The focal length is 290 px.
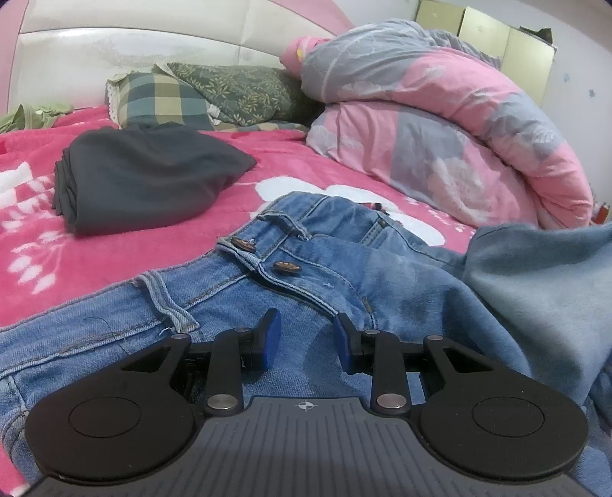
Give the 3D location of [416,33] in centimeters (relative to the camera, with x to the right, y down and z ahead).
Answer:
(27.5, -54.7, 52.4)

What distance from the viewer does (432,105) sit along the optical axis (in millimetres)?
456

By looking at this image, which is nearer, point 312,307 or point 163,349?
point 163,349

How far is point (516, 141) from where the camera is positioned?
387 millimetres

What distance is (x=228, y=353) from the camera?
83mm

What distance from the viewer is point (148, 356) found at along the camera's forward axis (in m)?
0.08

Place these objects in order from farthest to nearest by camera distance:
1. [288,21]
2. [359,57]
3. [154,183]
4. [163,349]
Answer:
[288,21] > [359,57] > [154,183] > [163,349]

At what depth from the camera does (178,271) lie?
0.16 meters

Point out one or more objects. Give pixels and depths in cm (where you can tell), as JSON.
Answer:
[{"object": "jeans", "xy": [536, 275]}, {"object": "folded dark grey garment", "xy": [142, 176], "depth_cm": 22.4}, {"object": "pink bedspread", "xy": [57, 248]}]

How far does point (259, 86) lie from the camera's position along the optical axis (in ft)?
1.89

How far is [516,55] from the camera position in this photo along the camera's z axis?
1.15 meters

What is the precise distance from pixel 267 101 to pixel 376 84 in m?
0.24

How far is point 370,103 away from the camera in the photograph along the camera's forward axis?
0.52 meters

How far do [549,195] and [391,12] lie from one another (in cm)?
157.1

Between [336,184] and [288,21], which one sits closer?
[336,184]

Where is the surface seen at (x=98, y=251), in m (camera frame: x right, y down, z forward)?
(-0.145, 0.000, 0.160)

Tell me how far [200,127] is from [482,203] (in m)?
0.54

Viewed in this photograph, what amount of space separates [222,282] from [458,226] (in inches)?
16.92
